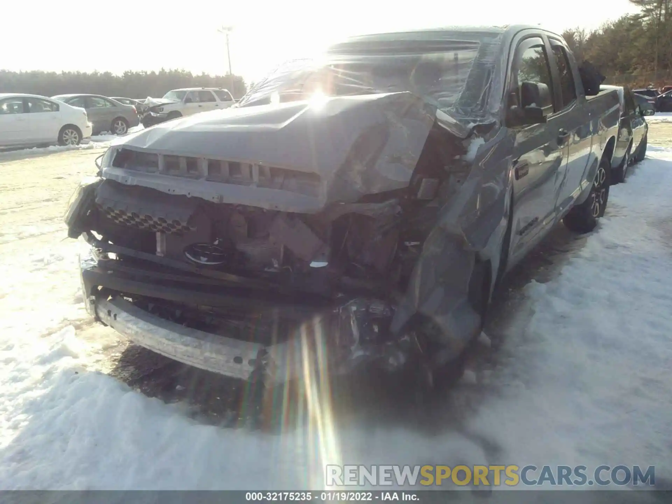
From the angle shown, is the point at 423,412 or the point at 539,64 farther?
the point at 539,64

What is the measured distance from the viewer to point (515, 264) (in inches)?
138

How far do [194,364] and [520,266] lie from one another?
314 centimetres

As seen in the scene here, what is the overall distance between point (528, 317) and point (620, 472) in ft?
4.63

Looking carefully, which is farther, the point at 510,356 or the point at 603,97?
the point at 603,97

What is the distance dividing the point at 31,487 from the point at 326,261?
1566 mm

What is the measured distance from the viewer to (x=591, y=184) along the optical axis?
5.14 m

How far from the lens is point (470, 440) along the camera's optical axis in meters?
2.51

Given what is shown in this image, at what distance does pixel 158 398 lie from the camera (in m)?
2.90

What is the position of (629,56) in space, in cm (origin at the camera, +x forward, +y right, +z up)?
(3897, 2113, 1406)

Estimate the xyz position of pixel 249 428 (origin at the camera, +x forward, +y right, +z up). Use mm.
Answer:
(2643, -422, -859)

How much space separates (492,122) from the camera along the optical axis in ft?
9.84

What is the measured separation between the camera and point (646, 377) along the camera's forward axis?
115 inches

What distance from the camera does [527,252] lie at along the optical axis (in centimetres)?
378

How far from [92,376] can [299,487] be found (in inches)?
57.2

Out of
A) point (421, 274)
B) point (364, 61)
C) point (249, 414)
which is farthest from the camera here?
point (364, 61)

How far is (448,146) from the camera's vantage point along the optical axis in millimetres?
2732

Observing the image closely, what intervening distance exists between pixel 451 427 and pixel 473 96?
74.1 inches

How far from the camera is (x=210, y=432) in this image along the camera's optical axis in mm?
2572

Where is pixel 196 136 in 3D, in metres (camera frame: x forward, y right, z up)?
(2.61, -0.67, 0.55)

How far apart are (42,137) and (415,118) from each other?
14.8 metres

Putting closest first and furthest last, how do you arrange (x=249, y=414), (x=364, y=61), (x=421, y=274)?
1. (x=421, y=274)
2. (x=249, y=414)
3. (x=364, y=61)

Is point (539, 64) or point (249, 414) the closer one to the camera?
point (249, 414)
